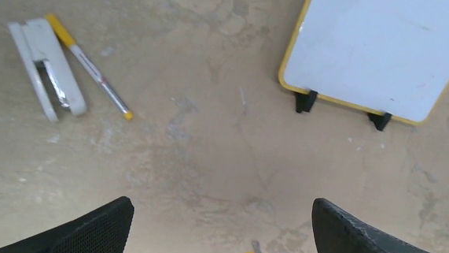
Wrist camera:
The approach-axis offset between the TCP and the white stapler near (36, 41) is twenty-one centimetres.
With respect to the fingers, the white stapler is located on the left.
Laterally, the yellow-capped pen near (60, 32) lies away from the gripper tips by nineteen centimetres left.
